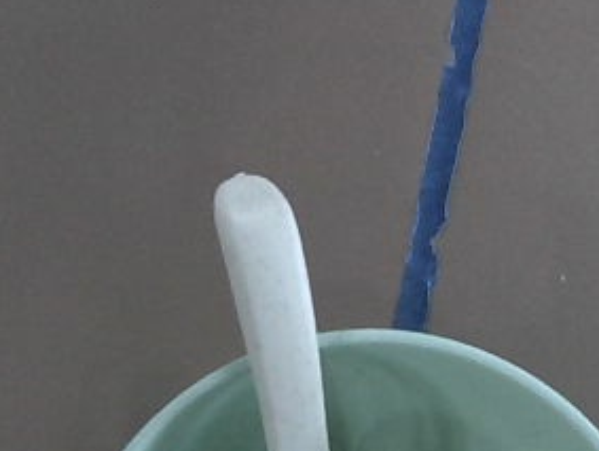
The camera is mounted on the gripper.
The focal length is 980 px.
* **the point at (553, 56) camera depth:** 30 centimetres
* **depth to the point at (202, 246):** 29 centimetres
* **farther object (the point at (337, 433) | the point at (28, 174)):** the point at (28, 174)
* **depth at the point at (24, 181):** 31 centimetres
